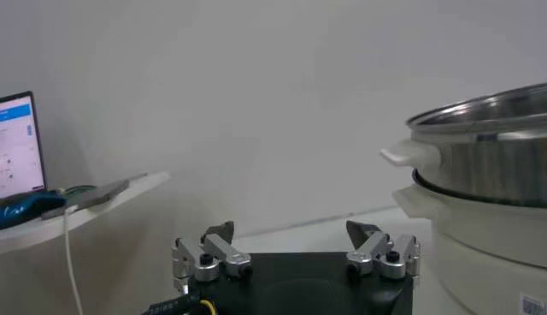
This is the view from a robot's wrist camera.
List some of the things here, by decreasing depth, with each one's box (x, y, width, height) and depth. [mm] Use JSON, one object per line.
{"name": "laptop", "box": [0, 92, 47, 107], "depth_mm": 654}
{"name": "blue computer mouse", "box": [0, 192, 66, 37], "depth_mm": 379}
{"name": "white electric cooker", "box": [381, 83, 166, 232], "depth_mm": 250}
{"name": "stainless steel steamer pot", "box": [381, 83, 166, 124], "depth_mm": 235}

